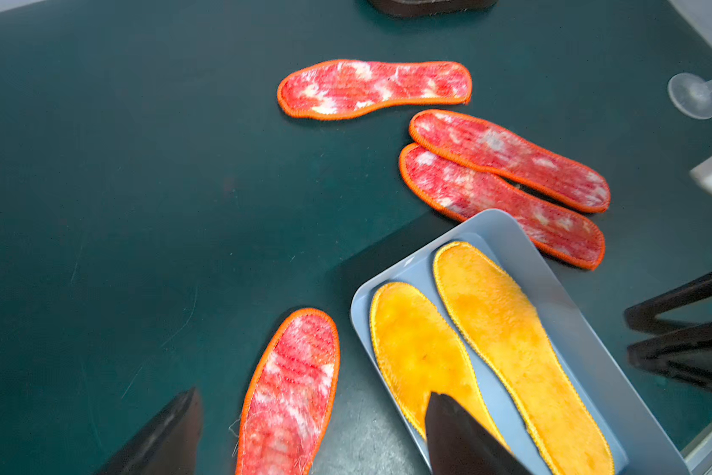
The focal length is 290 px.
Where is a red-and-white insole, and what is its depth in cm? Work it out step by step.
Position in the image: (466, 139)
Endpoints: (412, 119), (610, 195)
Span in pixels = sqrt((610 - 412)^2 + (195 - 119)^2) = 212 px
True span ≈ 24.1 cm
Distance from the camera = focal length * true span / span in pixels = 290 * 24.1 / 212 = 33.0 cm
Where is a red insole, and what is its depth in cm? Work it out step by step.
Position in the image: (460, 190)
Endpoints: (400, 167), (604, 247)
Span in pixels = sqrt((604 - 400)^2 + (247 - 167)^2) = 219 px
True span ≈ 23.8 cm
Distance from the camera = focal length * true span / span in pixels = 290 * 23.8 / 219 = 31.5 cm
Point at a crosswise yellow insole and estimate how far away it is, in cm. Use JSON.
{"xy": [494, 315], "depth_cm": 27.4}
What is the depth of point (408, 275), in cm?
29.0
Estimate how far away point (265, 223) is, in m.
0.292
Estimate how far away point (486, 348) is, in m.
0.266
